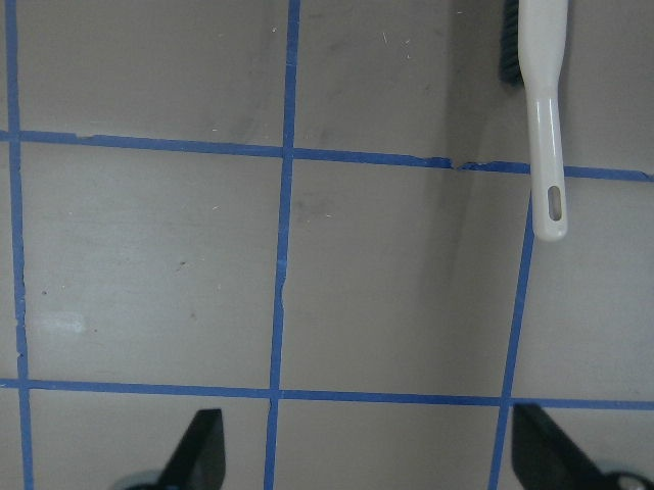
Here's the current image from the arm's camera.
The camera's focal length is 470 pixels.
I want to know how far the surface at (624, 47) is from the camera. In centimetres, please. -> Approx. 43.2 centimeters.
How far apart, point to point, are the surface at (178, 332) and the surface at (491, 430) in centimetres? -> Approx. 33.7 centimeters.
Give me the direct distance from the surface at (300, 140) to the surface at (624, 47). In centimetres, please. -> Approx. 30.9 centimeters.
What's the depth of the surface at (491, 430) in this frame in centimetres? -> Approx. 49.7 centimeters.
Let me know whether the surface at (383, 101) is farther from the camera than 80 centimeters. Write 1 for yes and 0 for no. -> 0
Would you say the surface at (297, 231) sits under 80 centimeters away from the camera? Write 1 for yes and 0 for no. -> 1
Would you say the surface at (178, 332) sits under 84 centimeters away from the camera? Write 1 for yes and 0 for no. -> 1
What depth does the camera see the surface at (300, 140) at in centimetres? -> Approx. 43.3 centimeters.
